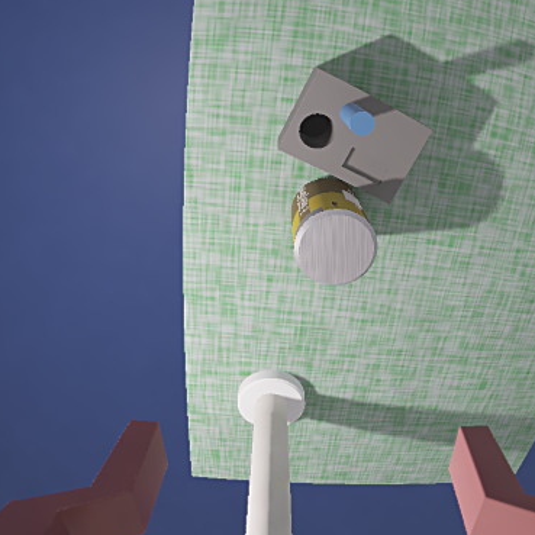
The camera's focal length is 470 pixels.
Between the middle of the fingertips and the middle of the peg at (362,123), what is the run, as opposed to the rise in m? 0.07
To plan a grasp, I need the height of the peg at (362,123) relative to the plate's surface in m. 0.06
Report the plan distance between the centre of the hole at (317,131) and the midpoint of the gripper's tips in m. 0.03
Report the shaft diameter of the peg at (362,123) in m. 0.02
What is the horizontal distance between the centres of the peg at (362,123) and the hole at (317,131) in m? 0.03
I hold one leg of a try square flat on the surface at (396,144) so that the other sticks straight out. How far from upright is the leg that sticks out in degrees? 0
